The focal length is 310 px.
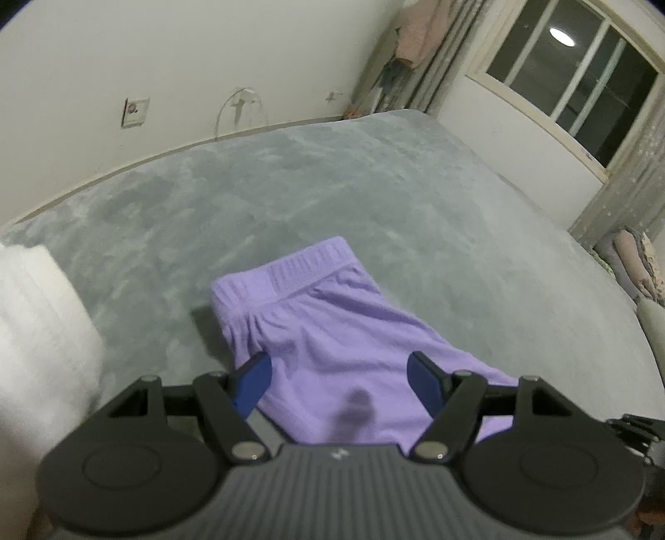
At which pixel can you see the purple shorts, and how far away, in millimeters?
(333, 332), 191 millimeters

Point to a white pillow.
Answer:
(38, 332)

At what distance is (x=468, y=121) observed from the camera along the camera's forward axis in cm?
192.8

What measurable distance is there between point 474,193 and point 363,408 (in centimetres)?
64.1

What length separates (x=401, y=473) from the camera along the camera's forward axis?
0.054m

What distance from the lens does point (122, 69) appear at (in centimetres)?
51.8

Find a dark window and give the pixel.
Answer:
(574,83)

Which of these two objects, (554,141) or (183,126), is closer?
(183,126)

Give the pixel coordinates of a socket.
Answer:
(135, 111)

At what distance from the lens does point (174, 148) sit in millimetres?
922

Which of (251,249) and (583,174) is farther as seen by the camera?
(583,174)

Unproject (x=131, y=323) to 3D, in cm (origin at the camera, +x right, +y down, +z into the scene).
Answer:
(-11.3, 2.1, 13.9)

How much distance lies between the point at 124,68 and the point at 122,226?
0.777m

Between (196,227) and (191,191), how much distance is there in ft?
0.153

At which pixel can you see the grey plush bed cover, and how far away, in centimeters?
[333,187], 34.1 centimeters

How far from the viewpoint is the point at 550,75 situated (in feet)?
5.095

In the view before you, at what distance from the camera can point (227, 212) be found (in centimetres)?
23.3

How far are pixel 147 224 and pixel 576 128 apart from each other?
2.787 metres

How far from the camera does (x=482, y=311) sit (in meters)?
0.307

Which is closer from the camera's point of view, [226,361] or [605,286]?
[226,361]

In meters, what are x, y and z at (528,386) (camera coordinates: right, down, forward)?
(0.060, 0.032, 0.081)

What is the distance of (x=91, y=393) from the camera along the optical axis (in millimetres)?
75
